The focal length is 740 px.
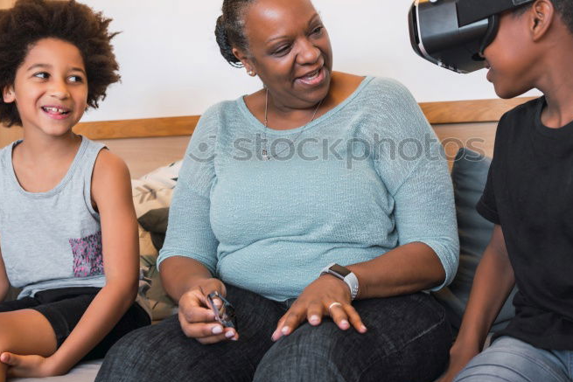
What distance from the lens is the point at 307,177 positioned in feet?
4.70

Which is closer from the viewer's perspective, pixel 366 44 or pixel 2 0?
pixel 366 44

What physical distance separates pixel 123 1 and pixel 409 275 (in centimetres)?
163

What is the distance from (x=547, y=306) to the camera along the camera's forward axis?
3.66ft

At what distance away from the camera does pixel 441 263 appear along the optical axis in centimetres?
135

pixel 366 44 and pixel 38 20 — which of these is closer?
pixel 38 20

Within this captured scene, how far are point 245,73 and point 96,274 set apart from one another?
2.90 ft

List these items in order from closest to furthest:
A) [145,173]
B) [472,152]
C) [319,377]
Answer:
[319,377] → [472,152] → [145,173]

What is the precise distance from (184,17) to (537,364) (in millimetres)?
1716

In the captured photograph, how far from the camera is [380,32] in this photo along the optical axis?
2.04 metres

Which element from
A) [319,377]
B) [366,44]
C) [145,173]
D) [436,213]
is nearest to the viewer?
[319,377]

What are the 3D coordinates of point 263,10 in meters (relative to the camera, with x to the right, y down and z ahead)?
(-0.05, -0.37, 1.50)

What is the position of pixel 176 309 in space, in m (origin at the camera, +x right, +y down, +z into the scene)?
(-0.23, 0.25, 1.61)

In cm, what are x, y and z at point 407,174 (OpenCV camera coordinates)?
(23, -3, 140)

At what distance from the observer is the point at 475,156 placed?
1626 millimetres

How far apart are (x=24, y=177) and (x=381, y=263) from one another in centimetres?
89

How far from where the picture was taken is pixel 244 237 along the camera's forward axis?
1.47 metres

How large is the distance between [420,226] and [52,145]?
2.86 feet

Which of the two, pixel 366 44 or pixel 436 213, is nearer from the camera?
pixel 436 213

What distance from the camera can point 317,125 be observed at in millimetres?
1495

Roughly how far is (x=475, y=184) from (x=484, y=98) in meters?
0.39

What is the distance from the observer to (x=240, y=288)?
57.3 inches

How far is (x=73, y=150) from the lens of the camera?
172 cm
